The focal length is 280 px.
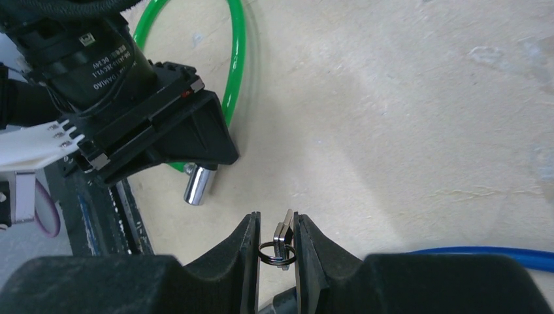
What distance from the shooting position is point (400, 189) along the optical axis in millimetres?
214

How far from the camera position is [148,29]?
358 millimetres

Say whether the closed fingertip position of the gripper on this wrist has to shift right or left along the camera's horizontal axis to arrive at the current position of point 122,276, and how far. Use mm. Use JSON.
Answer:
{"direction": "left", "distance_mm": 16}

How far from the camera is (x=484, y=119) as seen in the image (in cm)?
19.2

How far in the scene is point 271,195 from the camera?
0.265 metres

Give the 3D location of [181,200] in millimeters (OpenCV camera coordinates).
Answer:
(-112, 44, 317)

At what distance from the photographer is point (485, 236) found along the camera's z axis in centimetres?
18.8

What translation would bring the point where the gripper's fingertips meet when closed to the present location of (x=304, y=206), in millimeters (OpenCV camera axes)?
(21, 14, 101)

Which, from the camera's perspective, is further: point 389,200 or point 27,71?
point 389,200

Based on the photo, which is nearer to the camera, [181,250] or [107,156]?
[107,156]

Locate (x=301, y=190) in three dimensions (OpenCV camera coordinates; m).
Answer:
(0.017, 0.026, 0.252)

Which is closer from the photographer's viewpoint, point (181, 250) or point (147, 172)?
point (181, 250)

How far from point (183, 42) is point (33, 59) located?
199 mm

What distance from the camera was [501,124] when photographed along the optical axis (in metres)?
0.188

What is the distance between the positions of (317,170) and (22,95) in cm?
40.5

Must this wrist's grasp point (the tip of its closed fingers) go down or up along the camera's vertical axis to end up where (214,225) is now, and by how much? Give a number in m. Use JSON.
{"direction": "down", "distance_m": 0.041}

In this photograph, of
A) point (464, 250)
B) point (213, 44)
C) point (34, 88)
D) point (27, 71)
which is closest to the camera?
point (27, 71)

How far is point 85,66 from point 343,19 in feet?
0.641

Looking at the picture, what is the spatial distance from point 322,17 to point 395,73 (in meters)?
0.085

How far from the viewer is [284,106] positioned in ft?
0.864

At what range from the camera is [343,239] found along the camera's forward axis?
0.232 m

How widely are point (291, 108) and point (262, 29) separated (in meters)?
0.088

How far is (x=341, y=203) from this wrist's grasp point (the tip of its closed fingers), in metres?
0.101

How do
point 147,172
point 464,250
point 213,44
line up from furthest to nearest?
point 147,172 > point 213,44 > point 464,250

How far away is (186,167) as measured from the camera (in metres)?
0.293

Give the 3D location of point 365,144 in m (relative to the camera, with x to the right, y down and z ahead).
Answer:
(0.067, -0.013, 0.228)

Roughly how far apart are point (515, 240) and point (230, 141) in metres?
0.225
